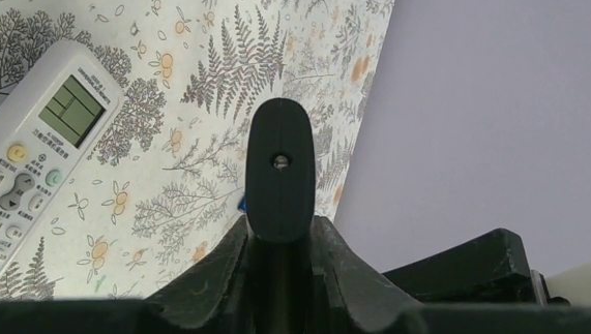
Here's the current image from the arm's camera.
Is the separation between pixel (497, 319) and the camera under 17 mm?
No.
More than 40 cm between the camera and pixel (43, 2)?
No.
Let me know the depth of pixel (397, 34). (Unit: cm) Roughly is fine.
It's about 78 cm away.
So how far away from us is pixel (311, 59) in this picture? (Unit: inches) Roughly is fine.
Approximately 20 in.
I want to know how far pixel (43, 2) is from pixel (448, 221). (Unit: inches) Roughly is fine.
Estimated: 29 in.
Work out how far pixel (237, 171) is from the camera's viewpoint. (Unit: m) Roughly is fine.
It's 0.43 m away.
